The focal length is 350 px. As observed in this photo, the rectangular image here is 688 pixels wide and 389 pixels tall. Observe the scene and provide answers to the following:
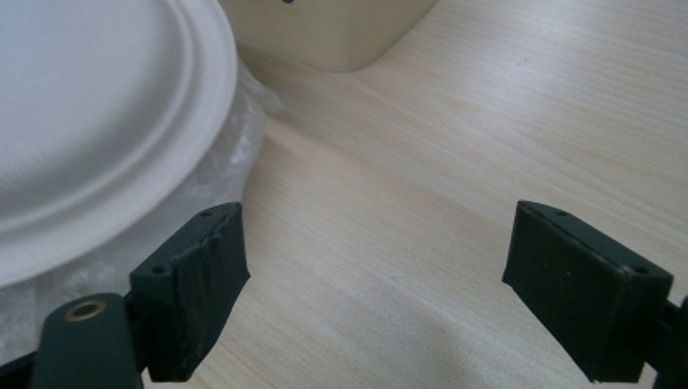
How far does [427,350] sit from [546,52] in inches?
8.27

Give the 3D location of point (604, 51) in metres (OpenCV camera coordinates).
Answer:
(0.174, -0.096, 0.233)

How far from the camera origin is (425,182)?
6.83 inches

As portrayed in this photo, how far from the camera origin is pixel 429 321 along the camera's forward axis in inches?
5.36

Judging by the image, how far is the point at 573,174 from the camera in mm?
176

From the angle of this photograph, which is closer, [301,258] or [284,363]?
[284,363]

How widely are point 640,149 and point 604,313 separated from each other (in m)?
0.168

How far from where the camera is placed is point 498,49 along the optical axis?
23.5cm

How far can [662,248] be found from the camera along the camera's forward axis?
0.502 feet

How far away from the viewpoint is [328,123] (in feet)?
0.645

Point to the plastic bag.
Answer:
(202, 187)

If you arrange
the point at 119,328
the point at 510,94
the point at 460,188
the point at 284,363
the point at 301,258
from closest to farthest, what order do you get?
1. the point at 119,328
2. the point at 284,363
3. the point at 301,258
4. the point at 460,188
5. the point at 510,94

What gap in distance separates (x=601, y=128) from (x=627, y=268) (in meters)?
0.168

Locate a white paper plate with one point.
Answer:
(90, 122)

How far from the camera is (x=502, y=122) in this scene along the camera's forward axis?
7.74 inches

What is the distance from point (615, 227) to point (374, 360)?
125 millimetres

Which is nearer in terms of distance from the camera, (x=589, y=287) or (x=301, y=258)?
(x=589, y=287)

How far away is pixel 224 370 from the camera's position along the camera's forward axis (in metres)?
0.127

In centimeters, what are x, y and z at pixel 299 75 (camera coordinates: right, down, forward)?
(-2.7, -7.4, 22.0)
